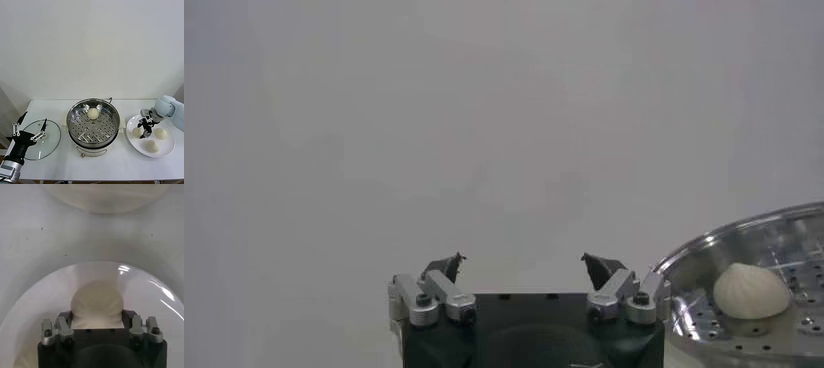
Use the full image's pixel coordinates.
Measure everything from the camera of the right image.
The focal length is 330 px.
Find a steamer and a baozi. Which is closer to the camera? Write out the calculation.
Steamer: pixel (744, 229), depth ≈ 44.4 cm
Baozi: pixel (750, 289), depth ≈ 38.2 cm
Comparison: 38.2 < 44.4
Closer: baozi
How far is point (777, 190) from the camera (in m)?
0.607
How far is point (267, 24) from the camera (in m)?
0.521
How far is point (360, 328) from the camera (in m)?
0.547
